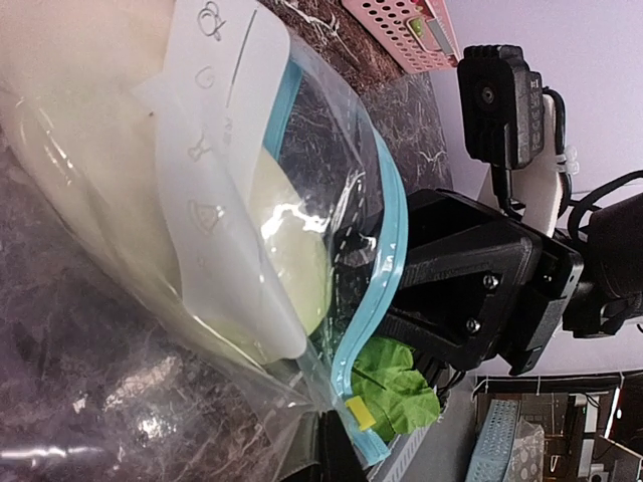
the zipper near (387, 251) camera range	4 inches
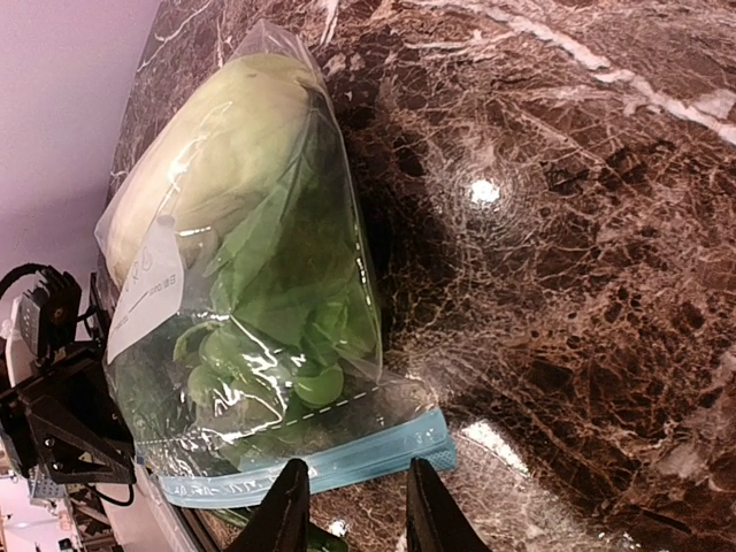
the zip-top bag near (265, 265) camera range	4 inches
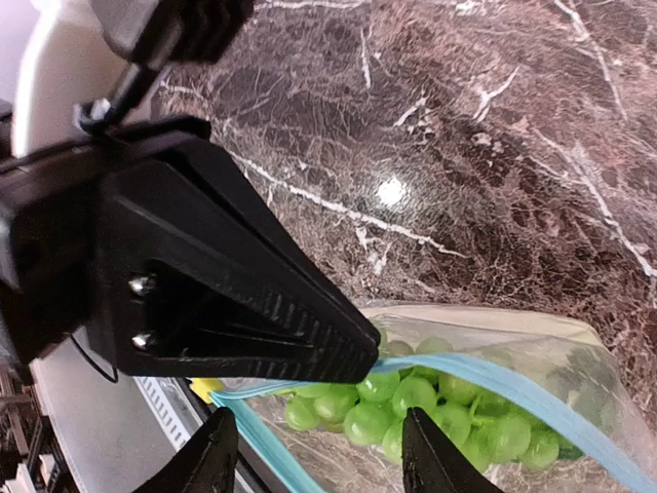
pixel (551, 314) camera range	8 inches
